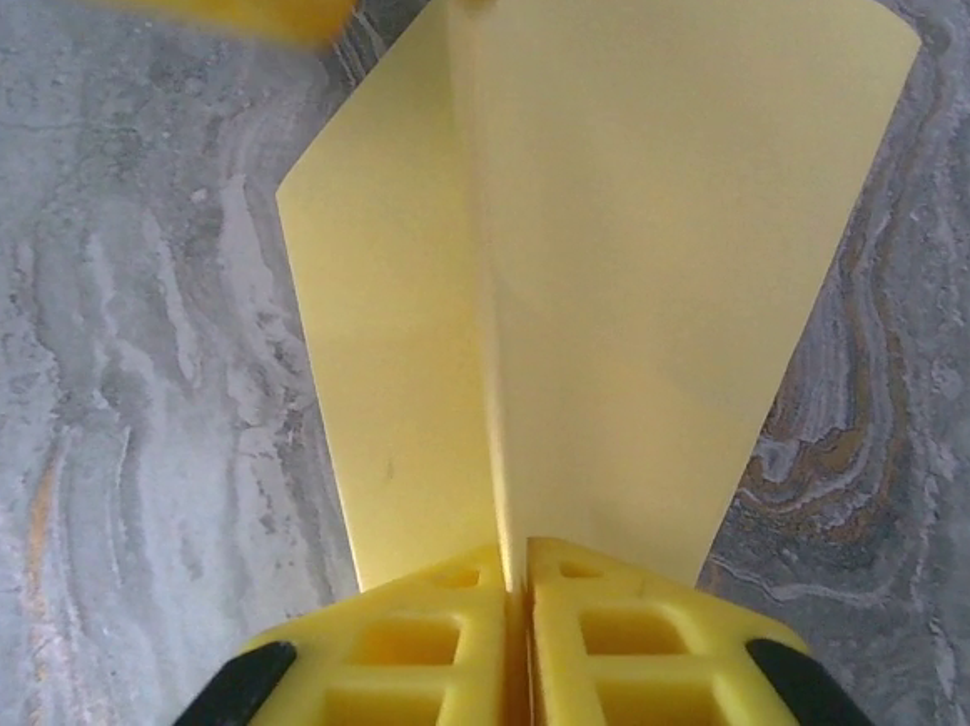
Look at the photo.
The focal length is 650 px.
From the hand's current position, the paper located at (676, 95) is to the right.
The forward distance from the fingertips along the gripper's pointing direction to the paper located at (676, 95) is 7.0 centimetres.
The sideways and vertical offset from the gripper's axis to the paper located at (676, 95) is 3.2 centimetres to the right and 5.8 centimetres up.
